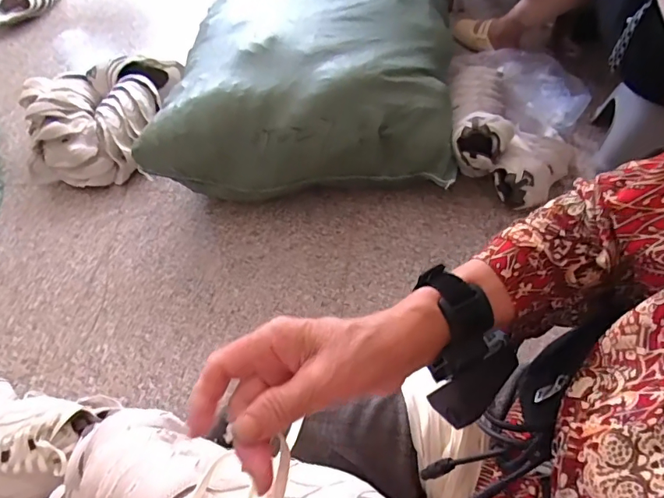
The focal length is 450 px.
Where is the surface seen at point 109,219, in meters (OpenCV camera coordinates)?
(-0.599, -0.080, 1.216)

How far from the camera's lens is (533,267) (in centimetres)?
31.7

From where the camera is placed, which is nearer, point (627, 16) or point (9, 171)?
point (627, 16)

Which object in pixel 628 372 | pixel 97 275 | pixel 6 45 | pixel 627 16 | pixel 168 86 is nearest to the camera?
pixel 628 372

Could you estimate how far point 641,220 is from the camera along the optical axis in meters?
0.285

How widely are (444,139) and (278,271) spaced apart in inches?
20.30

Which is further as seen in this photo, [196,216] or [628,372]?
[196,216]

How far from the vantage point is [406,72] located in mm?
1064

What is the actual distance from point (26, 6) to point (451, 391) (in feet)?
7.633

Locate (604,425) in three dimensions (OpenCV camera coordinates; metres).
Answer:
(0.158, 0.102, 0.260)

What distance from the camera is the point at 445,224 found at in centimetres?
110.8

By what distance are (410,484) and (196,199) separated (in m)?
0.988

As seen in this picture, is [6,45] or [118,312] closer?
[118,312]

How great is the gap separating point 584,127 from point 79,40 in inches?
79.43

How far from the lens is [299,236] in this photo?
1132 millimetres

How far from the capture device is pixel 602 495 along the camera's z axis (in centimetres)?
24.7

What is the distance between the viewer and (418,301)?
29.7 cm

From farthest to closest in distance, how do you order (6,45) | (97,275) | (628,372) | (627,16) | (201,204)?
(6,45) → (201,204) → (97,275) → (627,16) → (628,372)

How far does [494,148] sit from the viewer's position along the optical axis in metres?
1.056

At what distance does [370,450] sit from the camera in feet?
1.353

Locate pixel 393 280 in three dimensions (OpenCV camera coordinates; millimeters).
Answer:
(141, 72, 1022)

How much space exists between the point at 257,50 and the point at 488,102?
0.618 metres

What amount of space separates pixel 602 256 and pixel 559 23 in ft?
4.517
